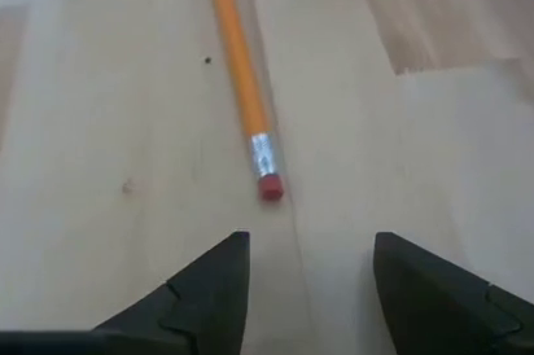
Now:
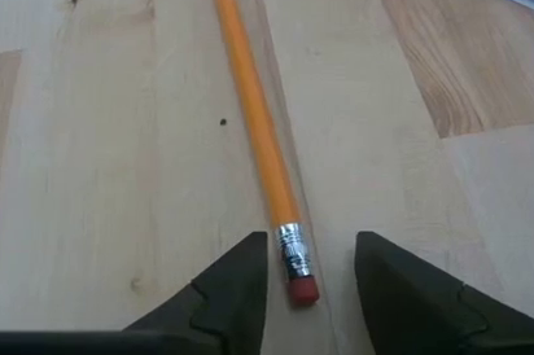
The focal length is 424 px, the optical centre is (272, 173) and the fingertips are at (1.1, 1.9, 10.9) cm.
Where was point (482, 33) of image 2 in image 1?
out of view
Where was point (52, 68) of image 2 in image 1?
[56, 17]
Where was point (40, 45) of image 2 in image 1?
out of view
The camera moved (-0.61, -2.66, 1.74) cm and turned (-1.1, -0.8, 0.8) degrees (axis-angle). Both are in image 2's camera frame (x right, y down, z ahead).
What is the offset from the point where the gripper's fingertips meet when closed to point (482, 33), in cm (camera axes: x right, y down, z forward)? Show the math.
Same point in image 1: out of view, so can't triangulate
Depth: about 14.4 cm
Right of the camera = (x - centre x) * depth / focal length = (482 - 272) * 14.4 / 424 = 7.1 cm
Down from the camera = (y - centre y) * depth / focal length = (33 - 173) * 14.4 / 424 = -4.8 cm
From the fingertips = (right, down, depth) - fingertips = (7.1, -4.8, 14.4) - (1.1, 1.9, 10.9) = (6.0, -6.7, 3.5) cm
Between the fingers? no
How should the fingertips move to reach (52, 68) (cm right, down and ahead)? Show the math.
Same point in image 1: (56, 17)
Lens distortion: small
Without the rotation = (56, 17) rotated by (1.1, 0.8, -0.8) degrees = (60, 12)
Shift in y = 12 - 68 = -56 px
Pixels from centre = 12 - 173 = -161 px
Depth = (focal length * move down - pixels from centre * move ahead) / shift = (424 * (-2.66) - (-161) * 1.74) / (-56) = (-1127.84 - (-280.14)) / (-56) = -847.7 / (-56) = 15.1 cm
Right of the camera = (x - centre x) * depth / focal length = (52 - 272) * 15.1 / 424 = -7.8 cm
Down from the camera = (y - centre y) * depth / focal length = (68 - 173) * 15.1 / 424 = -3.7 cm
From the fingertips = (right, down, depth) - fingertips = (-7.8, -3.7, 15.1) - (1.1, 1.9, 10.9) = (-8.9, -5.6, 4.2) cm
Between the fingers? no
